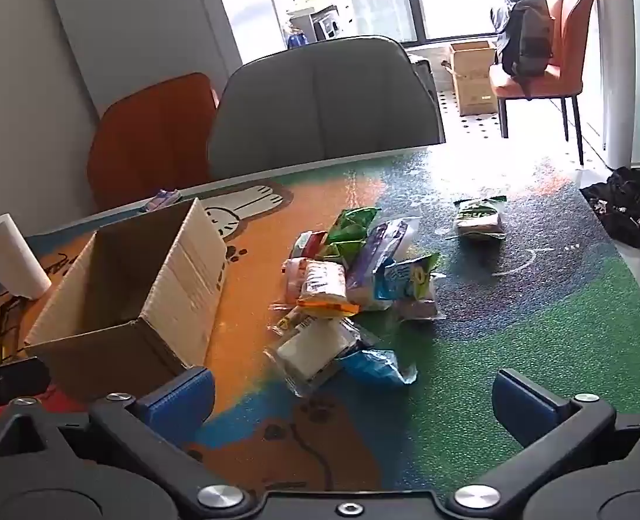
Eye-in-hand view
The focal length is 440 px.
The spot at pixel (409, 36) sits 117.4 inches from the camera.
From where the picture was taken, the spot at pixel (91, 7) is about 39.2 inches away.
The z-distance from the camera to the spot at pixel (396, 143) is 31.9 inches.
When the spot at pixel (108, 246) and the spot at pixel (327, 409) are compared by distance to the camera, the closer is the spot at pixel (327, 409).
